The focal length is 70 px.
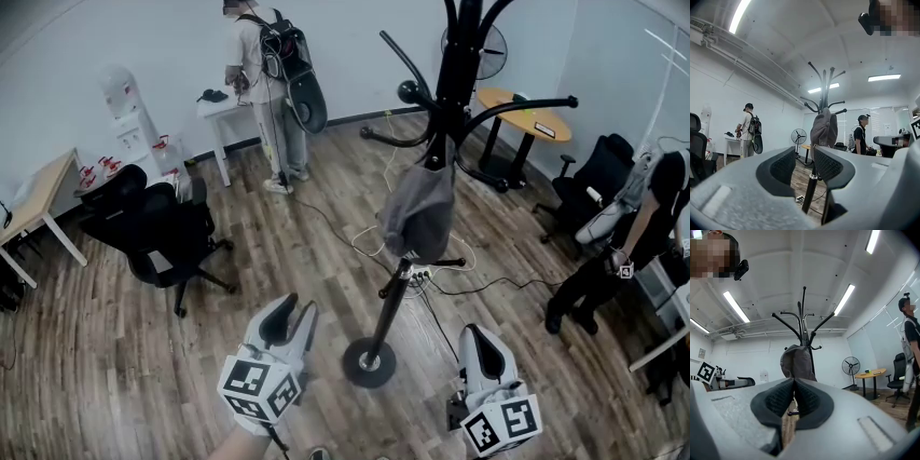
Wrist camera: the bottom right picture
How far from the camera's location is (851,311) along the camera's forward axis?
279.7 centimetres

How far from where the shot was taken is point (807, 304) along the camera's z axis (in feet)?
9.31

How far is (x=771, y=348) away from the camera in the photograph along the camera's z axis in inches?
112.08

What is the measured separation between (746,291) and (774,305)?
1.26m

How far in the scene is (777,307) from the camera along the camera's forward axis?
2.65 meters

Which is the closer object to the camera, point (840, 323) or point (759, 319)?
point (759, 319)

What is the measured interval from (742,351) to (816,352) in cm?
373.0

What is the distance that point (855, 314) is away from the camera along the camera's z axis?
2685 mm

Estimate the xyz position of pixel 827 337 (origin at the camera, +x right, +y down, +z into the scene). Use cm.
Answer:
(117.1, -40.8, 352.2)

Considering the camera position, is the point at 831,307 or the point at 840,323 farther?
the point at 840,323

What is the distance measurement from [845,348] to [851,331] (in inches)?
37.19

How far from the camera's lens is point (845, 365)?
2896 millimetres

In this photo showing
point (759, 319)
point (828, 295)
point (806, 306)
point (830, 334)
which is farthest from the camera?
point (830, 334)

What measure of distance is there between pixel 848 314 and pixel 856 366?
8.086 ft

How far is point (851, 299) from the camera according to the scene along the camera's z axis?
2.33 meters

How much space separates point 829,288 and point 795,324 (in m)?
2.15

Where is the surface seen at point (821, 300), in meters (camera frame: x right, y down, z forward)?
(0.760, -1.985, 2.718)

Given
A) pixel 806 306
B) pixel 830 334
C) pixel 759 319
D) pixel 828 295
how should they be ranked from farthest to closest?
1. pixel 830 334
2. pixel 806 306
3. pixel 828 295
4. pixel 759 319

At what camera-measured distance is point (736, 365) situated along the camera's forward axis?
7.338 feet

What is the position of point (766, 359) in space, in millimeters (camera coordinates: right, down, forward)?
(-1669, 653, 2639)

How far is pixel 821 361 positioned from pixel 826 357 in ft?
1.00

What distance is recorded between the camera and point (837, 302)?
9.142 feet

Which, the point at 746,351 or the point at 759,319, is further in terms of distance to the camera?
the point at 746,351
